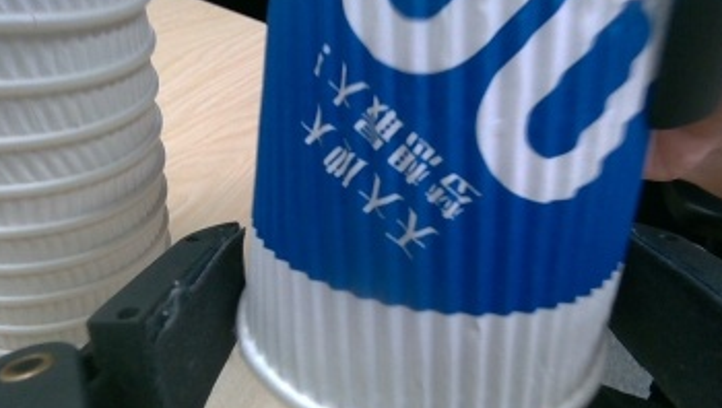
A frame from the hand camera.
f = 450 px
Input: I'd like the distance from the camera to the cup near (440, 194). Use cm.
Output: Approximately 5.2 cm.
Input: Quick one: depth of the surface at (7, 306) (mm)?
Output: Approximately 148 mm.
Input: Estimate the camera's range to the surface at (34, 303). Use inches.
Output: Approximately 5.9 in.
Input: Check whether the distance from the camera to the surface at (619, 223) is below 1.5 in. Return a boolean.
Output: False
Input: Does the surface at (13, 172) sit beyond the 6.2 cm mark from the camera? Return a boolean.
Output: True
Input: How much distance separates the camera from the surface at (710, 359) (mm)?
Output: Approximately 64 mm.
